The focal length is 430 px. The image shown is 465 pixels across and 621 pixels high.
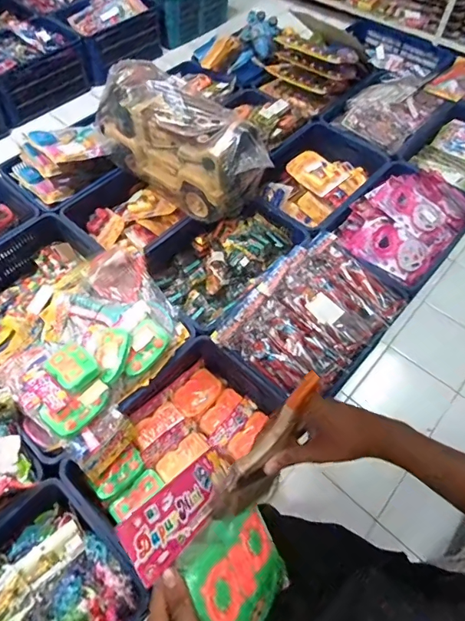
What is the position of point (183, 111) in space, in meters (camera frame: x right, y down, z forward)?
(-0.182, -0.729, 1.556)

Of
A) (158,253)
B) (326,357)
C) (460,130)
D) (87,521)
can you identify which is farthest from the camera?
(460,130)

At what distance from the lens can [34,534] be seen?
1.20m

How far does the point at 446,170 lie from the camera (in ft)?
7.29

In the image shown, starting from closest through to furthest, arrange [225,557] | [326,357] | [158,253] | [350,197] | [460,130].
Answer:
[225,557] < [326,357] < [158,253] < [350,197] < [460,130]

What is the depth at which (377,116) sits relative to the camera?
2.15 m

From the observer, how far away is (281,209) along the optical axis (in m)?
1.83

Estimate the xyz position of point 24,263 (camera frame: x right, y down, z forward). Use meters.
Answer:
(-0.902, -0.203, 1.827)

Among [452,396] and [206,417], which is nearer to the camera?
[206,417]

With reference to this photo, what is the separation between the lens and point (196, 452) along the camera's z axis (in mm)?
1447

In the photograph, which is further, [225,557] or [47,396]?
[47,396]

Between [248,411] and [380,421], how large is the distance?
1027 mm

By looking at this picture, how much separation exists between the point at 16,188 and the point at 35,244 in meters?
0.29

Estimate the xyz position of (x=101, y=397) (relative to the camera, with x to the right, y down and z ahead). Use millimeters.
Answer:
(-389, 256, 1283)

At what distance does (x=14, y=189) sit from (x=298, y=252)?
129.8 centimetres

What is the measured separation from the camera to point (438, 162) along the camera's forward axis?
7.337 feet

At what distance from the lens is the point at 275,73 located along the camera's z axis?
2.27m

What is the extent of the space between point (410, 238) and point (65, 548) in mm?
1573

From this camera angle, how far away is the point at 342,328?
4.719 feet

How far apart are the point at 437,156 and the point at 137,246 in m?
1.59

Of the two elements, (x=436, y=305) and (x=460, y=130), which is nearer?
(x=436, y=305)

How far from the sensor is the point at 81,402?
4.100 ft

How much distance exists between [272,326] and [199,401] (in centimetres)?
38.5
